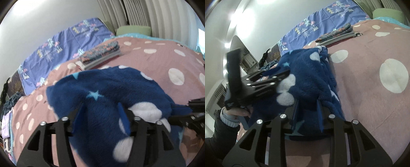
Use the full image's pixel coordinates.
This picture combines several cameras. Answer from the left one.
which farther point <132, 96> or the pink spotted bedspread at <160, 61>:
The pink spotted bedspread at <160, 61>.
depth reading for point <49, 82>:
601mm.
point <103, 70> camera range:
179mm.
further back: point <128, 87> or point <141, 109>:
Point <128, 87>.
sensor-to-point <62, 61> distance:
877mm.
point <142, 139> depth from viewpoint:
46mm.
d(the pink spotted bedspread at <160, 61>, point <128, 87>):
248mm.
